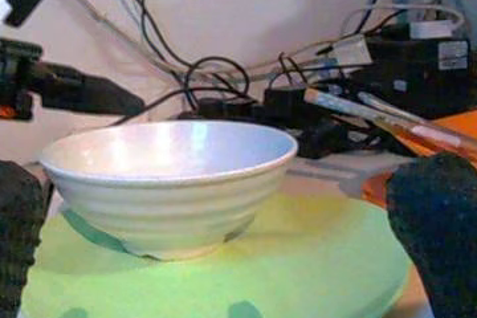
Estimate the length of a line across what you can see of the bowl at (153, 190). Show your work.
Real size ≈ 12.7 cm
Opposite edges: (57, 190), (276, 190)
Size in the image = 276 − 57 = 219 px
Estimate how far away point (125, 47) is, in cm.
81.2
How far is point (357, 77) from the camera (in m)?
0.736
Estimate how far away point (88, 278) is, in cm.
30.3
